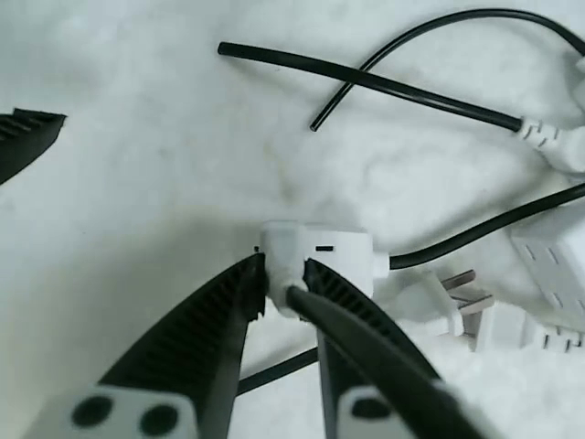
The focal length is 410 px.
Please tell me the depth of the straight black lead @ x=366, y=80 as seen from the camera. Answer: 15.5 centimeters
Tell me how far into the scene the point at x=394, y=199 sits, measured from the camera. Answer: 17.1 centimeters
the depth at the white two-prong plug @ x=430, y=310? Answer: 16.5 centimeters
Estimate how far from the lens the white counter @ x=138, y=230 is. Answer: 17.3 centimeters
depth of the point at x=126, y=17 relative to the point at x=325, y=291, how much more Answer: 6.9 centimeters
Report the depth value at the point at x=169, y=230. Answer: 17.4 centimeters
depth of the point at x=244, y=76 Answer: 18.1 centimeters
